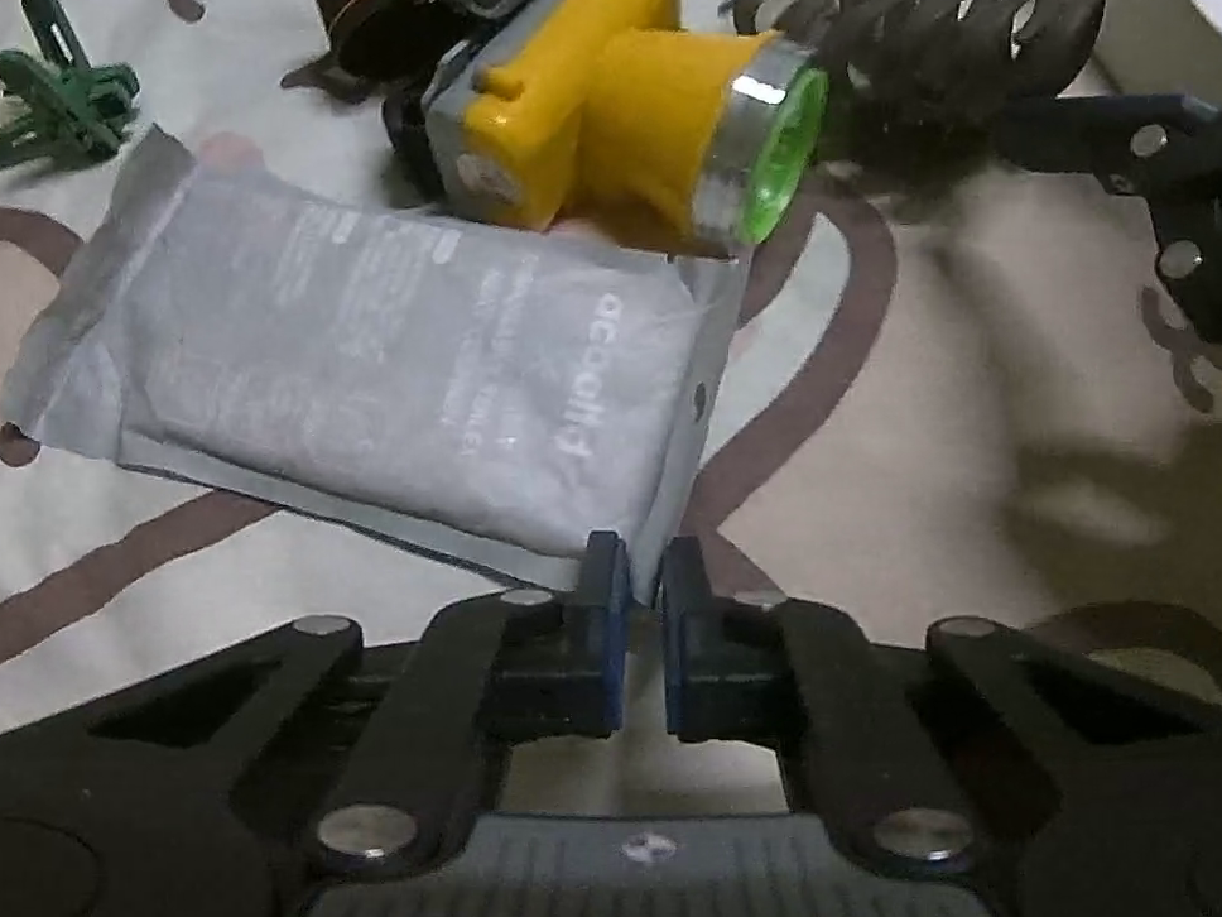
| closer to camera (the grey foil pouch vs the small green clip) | The grey foil pouch. |
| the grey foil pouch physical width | 6.5 centimeters. |
